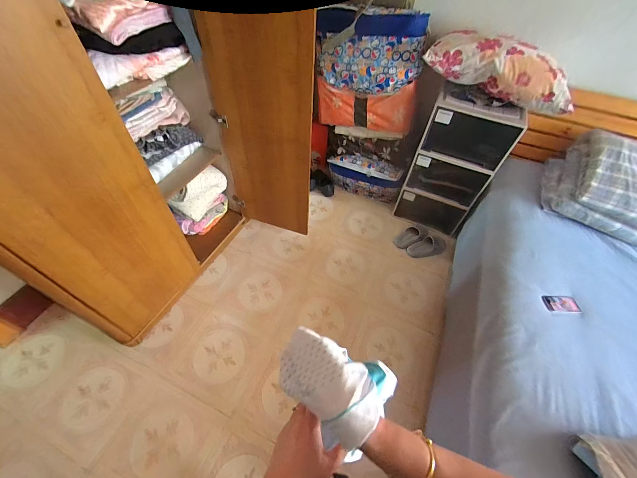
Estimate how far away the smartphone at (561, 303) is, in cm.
124.3
